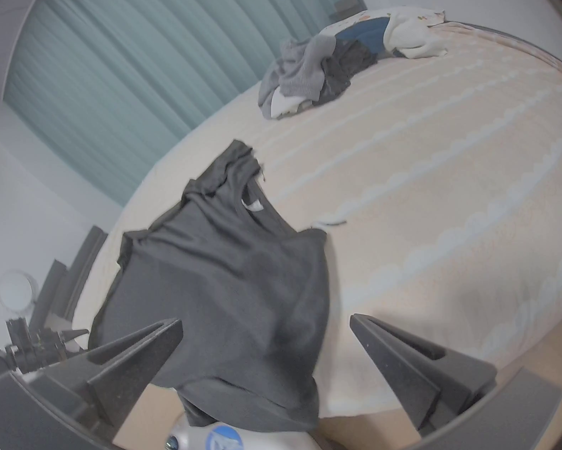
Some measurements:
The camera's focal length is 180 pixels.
What distance is pixel (269, 314) from the camera at?
(a) 1.6 centimetres
(b) 6.9 centimetres
(c) 3.3 centimetres
(d) 14.4 centimetres
d
What is the distance between the camera and pixel (341, 284)?
(a) 13.9 centimetres
(b) 29.1 centimetres
a
I'm checking: pixel (181, 82) further than 250 centimetres from the camera?
(a) No
(b) Yes
a
How far is pixel (384, 121) from me, looking through this camera?
(a) 66.3 centimetres
(b) 38.1 centimetres
(c) 21.9 centimetres
c
Tell me whether pixel (269, 79) is closer to the camera than pixel (129, 101).
(a) Yes
(b) No
a
Is pixel (194, 248) less than 13 centimetres out from the lens?
(a) No
(b) Yes
a
